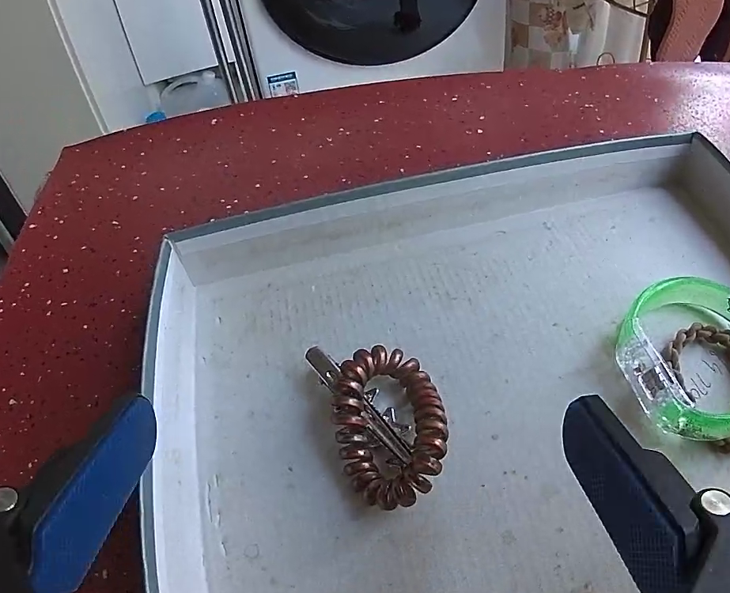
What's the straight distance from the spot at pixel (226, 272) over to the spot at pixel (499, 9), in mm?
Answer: ~1042 mm
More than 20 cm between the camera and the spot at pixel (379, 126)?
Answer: yes
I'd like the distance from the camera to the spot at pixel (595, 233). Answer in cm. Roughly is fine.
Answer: ~22 cm
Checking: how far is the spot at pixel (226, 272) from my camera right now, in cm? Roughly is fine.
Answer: ~22 cm
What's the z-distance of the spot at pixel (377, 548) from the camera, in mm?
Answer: ~150 mm
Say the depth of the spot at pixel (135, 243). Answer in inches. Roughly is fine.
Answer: ~10 in
